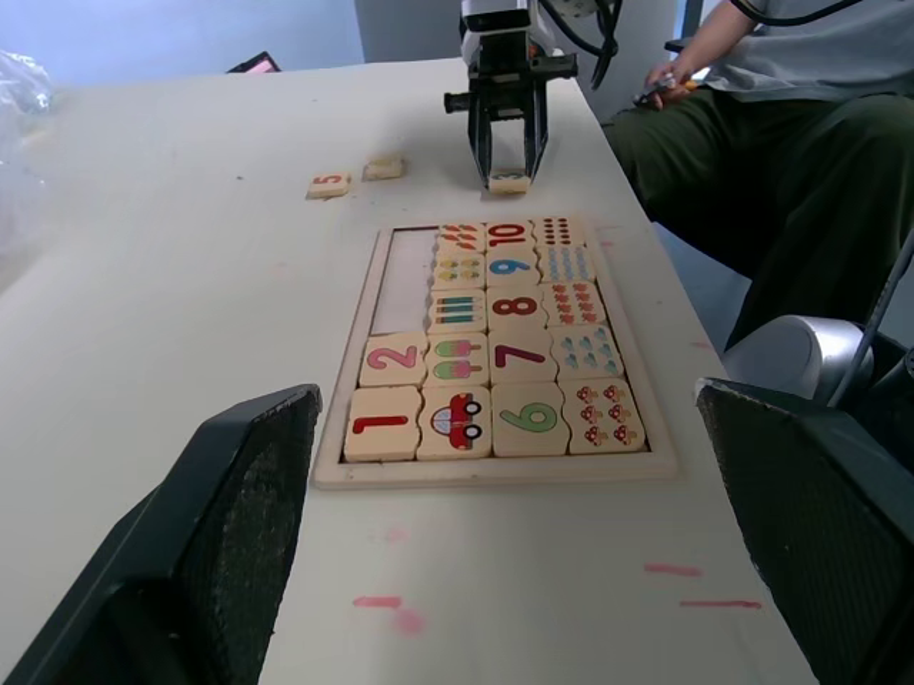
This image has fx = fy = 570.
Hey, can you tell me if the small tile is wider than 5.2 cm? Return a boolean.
false
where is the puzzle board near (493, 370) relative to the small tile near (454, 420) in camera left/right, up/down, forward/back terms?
right 1.6 cm / up 1.8 cm / forward 2.0 cm
